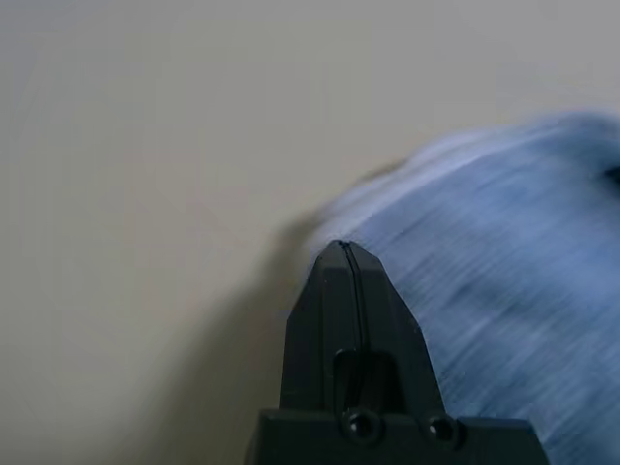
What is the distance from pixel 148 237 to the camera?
14.0 cm

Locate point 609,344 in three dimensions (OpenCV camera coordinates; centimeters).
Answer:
(9.0, 3.3, 11.4)

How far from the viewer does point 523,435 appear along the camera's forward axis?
6.2cm

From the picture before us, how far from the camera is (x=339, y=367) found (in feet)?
0.249

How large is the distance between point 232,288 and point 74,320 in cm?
5.3

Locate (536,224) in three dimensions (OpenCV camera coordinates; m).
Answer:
(0.079, -0.004, 0.133)

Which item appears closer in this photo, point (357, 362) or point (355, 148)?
point (357, 362)

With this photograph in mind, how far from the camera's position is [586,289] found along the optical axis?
0.122 meters

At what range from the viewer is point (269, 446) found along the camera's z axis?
5.6cm

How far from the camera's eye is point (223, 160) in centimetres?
15.7

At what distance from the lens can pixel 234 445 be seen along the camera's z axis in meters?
0.117

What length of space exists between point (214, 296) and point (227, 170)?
0.170 feet

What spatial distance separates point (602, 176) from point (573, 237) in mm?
37

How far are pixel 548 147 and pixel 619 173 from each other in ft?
0.099

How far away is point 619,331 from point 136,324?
0.153 meters

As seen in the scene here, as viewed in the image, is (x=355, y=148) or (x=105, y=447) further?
(x=355, y=148)

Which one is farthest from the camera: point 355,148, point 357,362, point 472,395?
point 355,148

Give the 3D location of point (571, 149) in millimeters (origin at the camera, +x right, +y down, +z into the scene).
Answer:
(103, -34, 150)

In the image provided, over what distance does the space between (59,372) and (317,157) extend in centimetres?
11.9

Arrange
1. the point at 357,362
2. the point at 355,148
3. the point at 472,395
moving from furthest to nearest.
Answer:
the point at 355,148 > the point at 472,395 > the point at 357,362

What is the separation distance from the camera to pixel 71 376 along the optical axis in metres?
0.119

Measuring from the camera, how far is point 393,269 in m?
0.123

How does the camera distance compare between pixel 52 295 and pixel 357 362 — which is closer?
pixel 357 362
